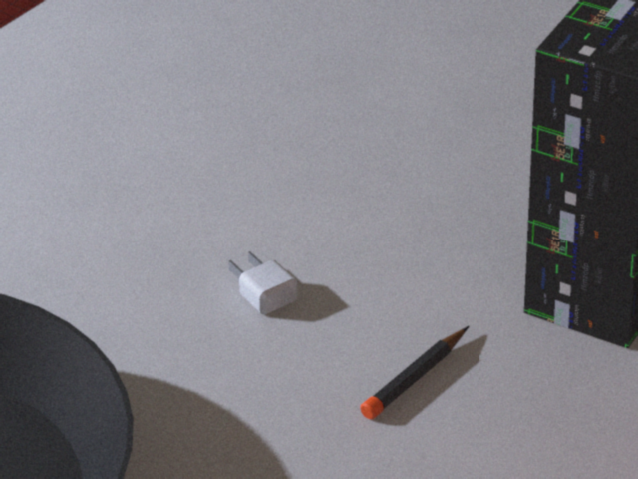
What's the distance from my viewpoint to the plug @ 265,284?
[A] 2.33 metres
[B] 3.95 metres
[C] 1.37 metres
[C] 1.37 metres
Does the camera see the spot at 587,299 from a shorter distance than the spot at 252,73?
[A] No
[B] Yes
[B] Yes
Between the spot at 498,89 and the pencil @ 410,375, which is nearer the lens?
[A] the spot at 498,89
[B] the pencil @ 410,375
[B] the pencil @ 410,375
distance the plug @ 265,284 and the pencil @ 410,375
[A] 0.35 metres
[B] 0.10 metres
[C] 0.19 metres
[B] 0.10 metres
Camera-to-spot at 19,447 range?
[A] 2.42 metres
[B] 1.29 metres
[C] 0.37 metres
[D] 0.69 metres
[B] 1.29 metres
